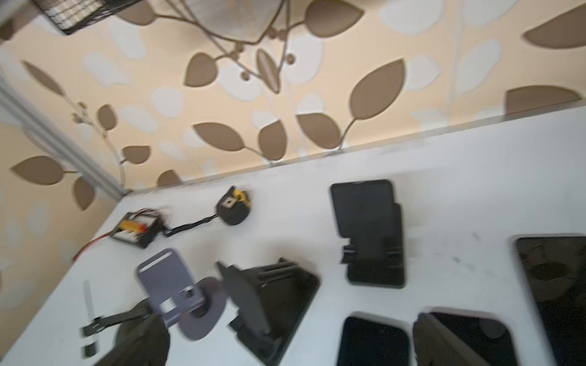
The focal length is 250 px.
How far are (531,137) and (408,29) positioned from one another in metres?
0.225

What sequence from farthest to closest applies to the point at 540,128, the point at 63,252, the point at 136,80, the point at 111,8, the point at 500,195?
the point at 63,252, the point at 136,80, the point at 540,128, the point at 500,195, the point at 111,8

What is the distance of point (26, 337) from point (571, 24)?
1018mm

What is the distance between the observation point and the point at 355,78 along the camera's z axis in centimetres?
42.6

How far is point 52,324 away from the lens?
0.486 meters

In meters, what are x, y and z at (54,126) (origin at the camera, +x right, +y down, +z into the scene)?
(-0.597, -0.132, 0.627)

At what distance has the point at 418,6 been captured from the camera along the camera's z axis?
345 millimetres

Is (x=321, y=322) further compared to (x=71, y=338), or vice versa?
(x=71, y=338)

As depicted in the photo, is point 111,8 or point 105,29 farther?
point 105,29

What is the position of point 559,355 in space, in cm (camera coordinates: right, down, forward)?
(22.0, 13.5, 21.0)

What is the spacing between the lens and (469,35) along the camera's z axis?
1.173ft

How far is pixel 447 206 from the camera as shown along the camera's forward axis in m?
0.339

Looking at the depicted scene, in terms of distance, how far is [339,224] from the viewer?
29.7 centimetres

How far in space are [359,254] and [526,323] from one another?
15.9 centimetres

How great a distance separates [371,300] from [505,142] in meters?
0.293

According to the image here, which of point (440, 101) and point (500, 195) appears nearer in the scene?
point (500, 195)

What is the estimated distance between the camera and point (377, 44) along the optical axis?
15.15 inches

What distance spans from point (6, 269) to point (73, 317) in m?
0.225

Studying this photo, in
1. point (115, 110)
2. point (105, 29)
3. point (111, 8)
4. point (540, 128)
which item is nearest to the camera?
point (111, 8)

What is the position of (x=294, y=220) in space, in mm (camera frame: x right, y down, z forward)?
(4, 59, 425)

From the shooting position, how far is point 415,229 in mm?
335

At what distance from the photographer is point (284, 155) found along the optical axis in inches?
22.24

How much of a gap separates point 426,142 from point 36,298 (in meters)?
0.896
